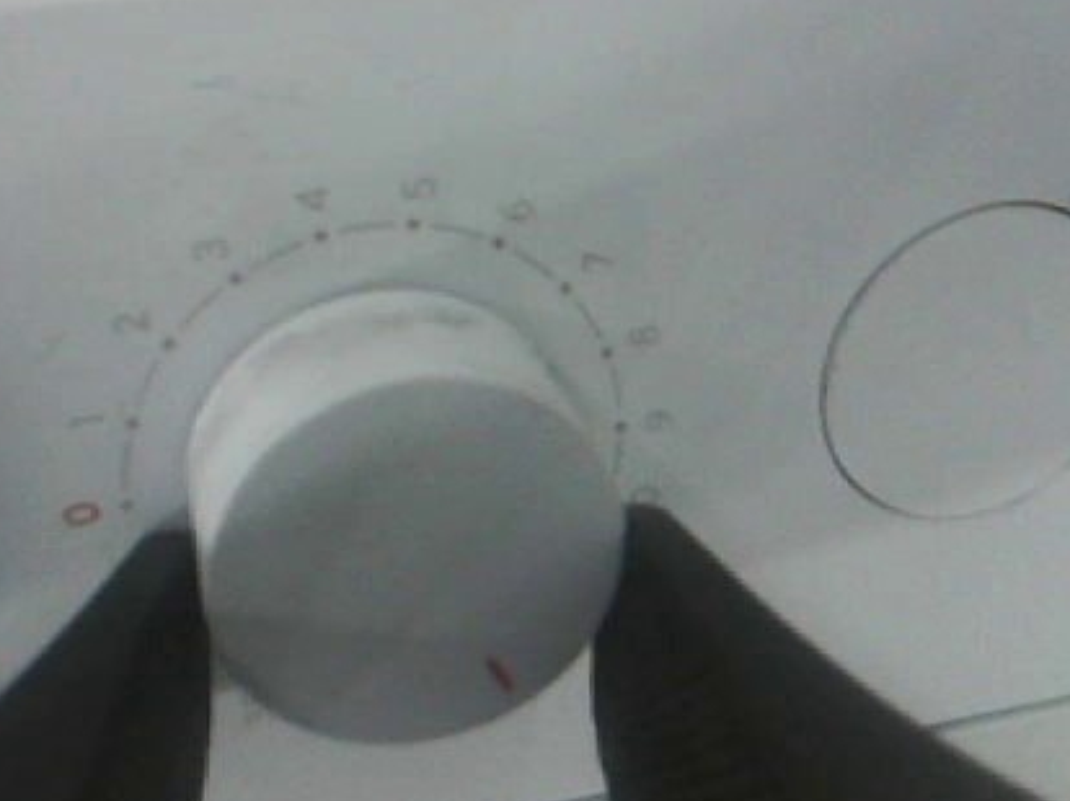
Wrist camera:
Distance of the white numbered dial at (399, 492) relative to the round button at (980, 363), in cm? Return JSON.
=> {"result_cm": 6.4}
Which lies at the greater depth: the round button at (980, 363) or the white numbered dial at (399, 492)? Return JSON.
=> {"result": "round button"}
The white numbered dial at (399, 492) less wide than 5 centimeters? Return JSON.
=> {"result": true}
